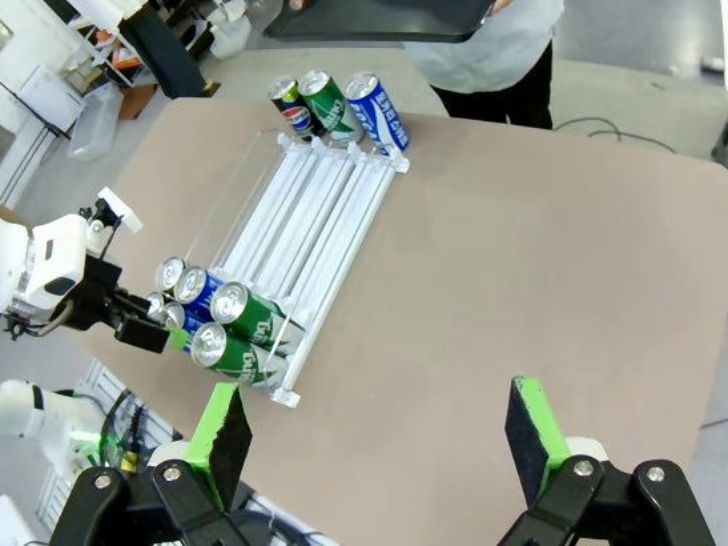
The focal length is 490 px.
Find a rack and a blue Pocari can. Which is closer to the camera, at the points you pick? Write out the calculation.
Rack: at (305, 199), depth ≈ 74.0 cm
Blue Pocari can: at (367, 99), depth ≈ 62.8 cm
Comparison: 62.8 < 74.0
Answer: blue Pocari can
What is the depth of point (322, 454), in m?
0.549
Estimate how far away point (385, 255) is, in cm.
64.7
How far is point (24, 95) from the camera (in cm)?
286.6
